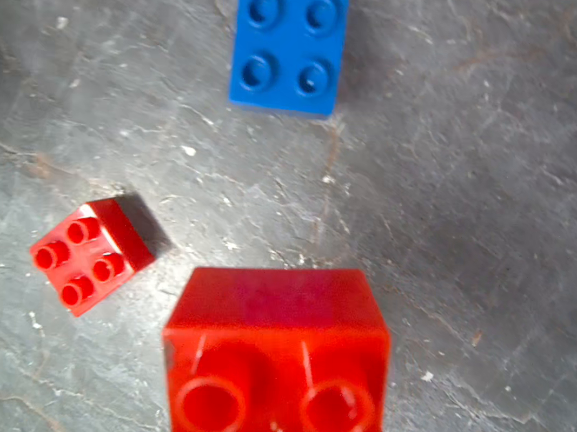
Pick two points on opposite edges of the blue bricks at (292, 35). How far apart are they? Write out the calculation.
True span ≈ 3.1 cm
Edge pixels: (235, 29), (344, 41)
Apparent span = √((344 - 235)² + (41 - 29)²) = 110 px
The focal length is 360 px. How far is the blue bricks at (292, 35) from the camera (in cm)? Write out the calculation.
Depth = focal length · true span / apparent span = 360 · 3.1 / 110 = 10.1 cm
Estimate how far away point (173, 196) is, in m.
0.15
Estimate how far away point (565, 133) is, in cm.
13.6
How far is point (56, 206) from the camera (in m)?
0.16
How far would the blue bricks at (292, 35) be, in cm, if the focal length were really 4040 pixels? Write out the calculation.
Depth = focal length · true span / apparent span = 4040 · 3.1 / 110 = 113.9 cm
